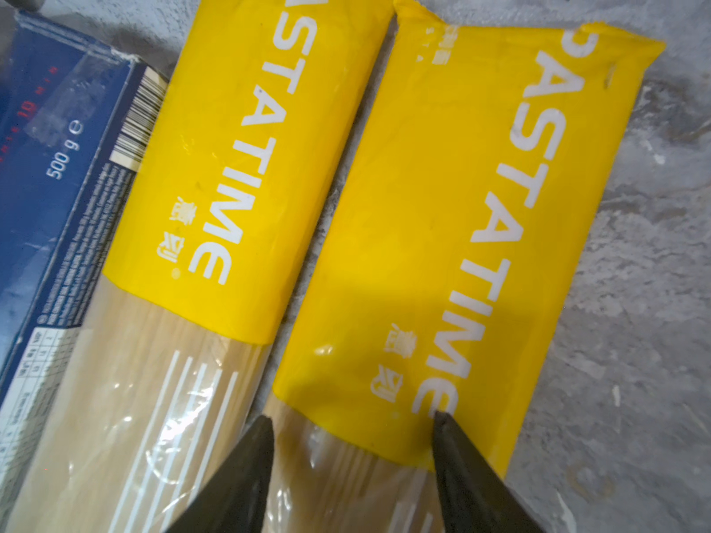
- In which horizontal direction in the image should the gripper be moved to increase its clearance from the yellow PASTATIME bag at x=276, y=61?
= right
- Tell me which way the blue Barilla pack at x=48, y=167 should move sideways to be centred in the frame.
= right
- Relative to the blue Barilla pack, is the yellow PASTATIME bag at x=276, y=61 up or down in the image?
= up
- Would a 200 mm advance of the gripper push its fingertips past the spot where they're even with the yellow PASTATIME bag at x=276, y=61? (yes/no)
= yes
